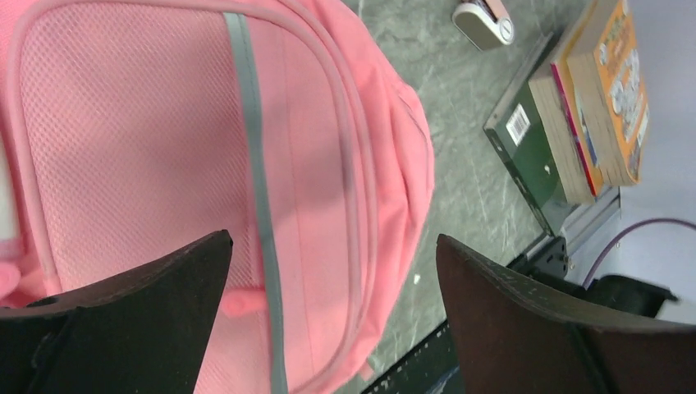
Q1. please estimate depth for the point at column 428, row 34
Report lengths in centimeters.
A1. 32.3

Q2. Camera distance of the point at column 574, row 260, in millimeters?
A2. 549

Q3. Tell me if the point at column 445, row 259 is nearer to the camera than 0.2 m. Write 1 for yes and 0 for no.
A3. 1

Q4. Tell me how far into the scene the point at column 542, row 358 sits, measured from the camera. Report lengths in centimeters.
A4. 6.8

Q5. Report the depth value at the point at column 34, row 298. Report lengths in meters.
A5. 0.148

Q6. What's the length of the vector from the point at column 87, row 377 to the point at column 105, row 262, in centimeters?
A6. 11.0

